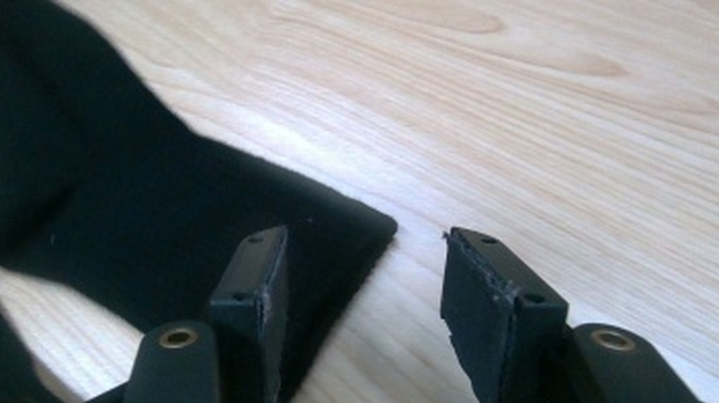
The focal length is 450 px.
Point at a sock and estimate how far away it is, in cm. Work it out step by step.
Location: (117, 209)
Edges: (46, 276), (155, 101)
Size in pixels = sqrt((155 - 46)^2 + (276 - 101)^2) = 206 px
True size ≈ 8.4 cm
Distance = focal length * true size / size in pixels = 450 * 8.4 / 206 = 18.3 cm
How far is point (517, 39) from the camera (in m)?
0.184
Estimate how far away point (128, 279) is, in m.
0.153
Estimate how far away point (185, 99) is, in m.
0.190
